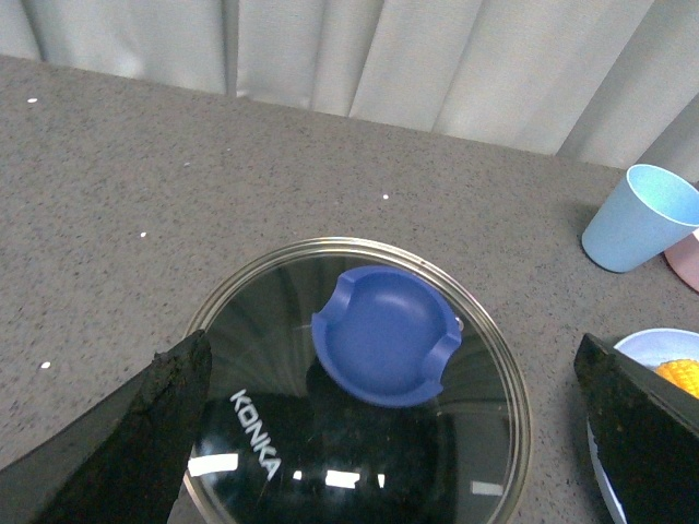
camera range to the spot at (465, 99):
47.9 cm
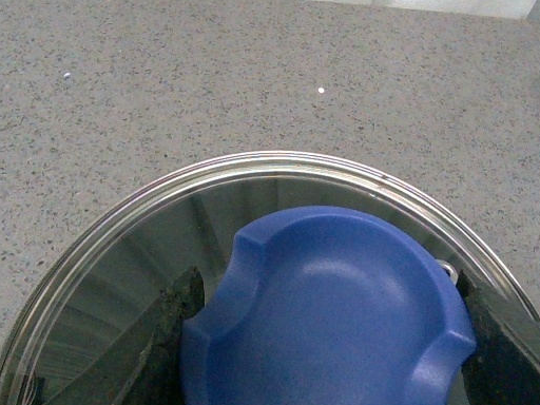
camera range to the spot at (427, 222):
15.1 cm
